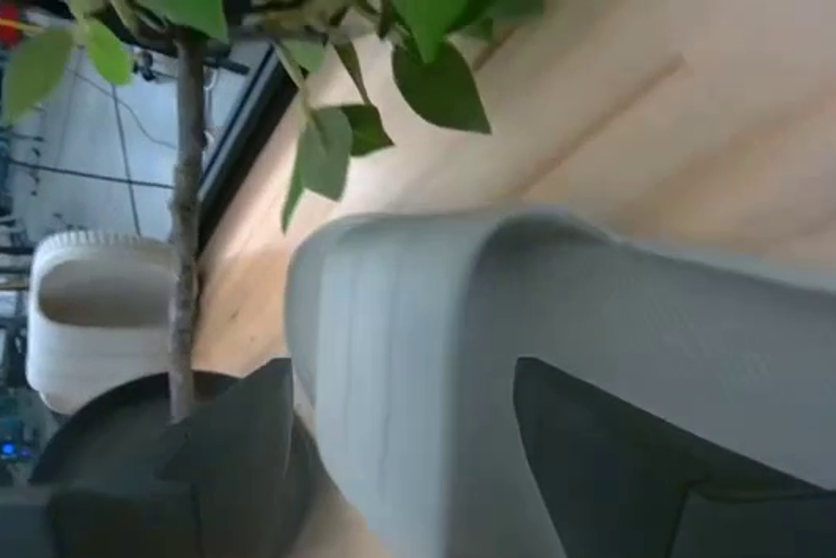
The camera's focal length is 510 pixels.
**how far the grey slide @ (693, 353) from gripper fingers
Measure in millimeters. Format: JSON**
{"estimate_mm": 76}

